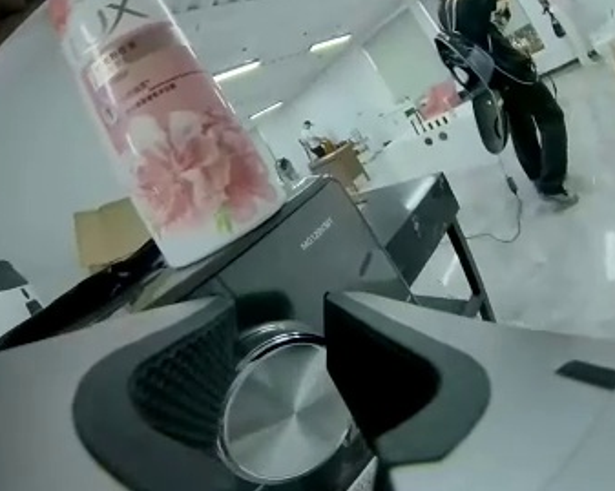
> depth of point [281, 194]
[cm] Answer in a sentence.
The depth of point [281, 194] is 14.2 centimeters.
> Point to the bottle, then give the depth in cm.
[165, 125], 10.6 centimeters
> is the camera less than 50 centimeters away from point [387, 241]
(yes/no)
No
